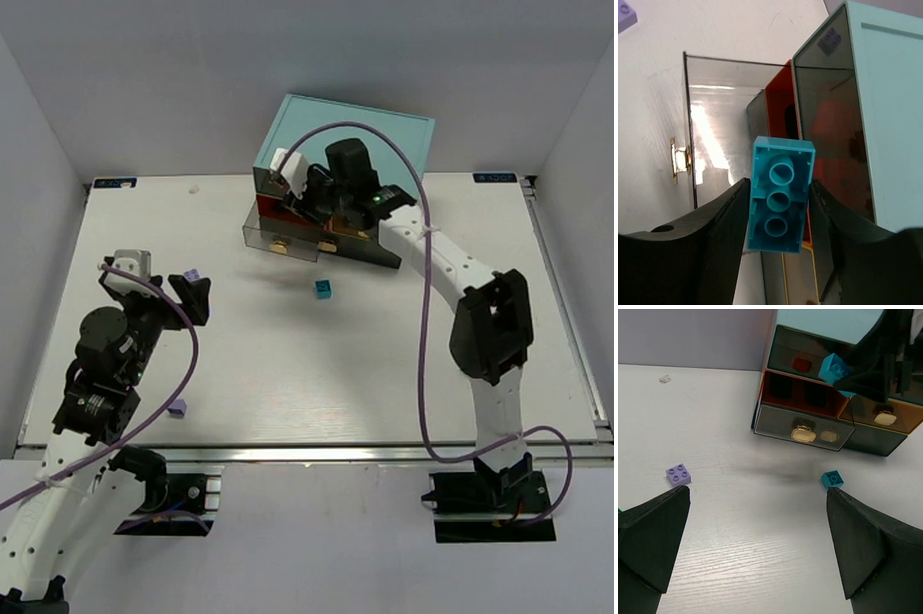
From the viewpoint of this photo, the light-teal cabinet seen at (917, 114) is 6.3 inches away.
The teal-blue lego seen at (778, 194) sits 5.4 inches from the camera.
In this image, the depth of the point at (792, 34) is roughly 16.1 inches.
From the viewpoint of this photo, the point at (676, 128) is 12.9 inches away.
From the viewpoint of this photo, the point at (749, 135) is 14.2 inches away.
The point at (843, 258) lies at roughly 2.0 inches from the camera.
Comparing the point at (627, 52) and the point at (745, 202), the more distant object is the point at (627, 52).
